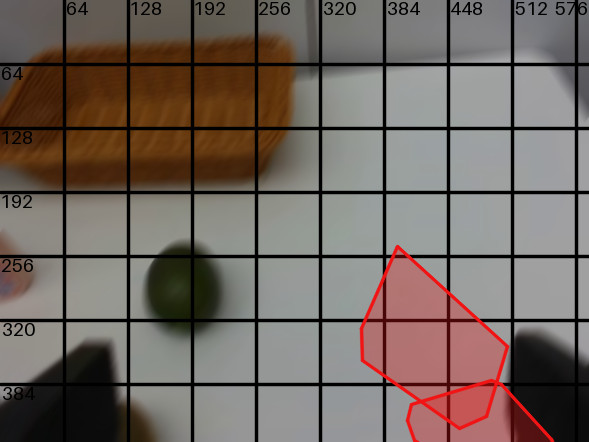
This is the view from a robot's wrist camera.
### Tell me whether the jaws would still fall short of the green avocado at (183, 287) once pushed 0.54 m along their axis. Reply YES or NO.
NO

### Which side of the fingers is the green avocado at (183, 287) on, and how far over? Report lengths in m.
0.08 m to the left

